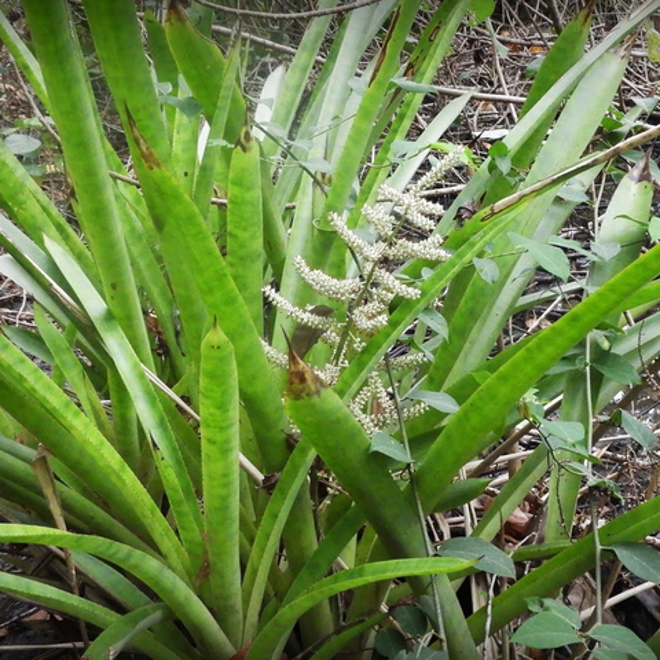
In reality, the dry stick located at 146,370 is 0.007m wide.
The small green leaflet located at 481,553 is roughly 0.029m across.
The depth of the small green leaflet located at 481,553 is 1.134m.
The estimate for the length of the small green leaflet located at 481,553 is 0.079m.
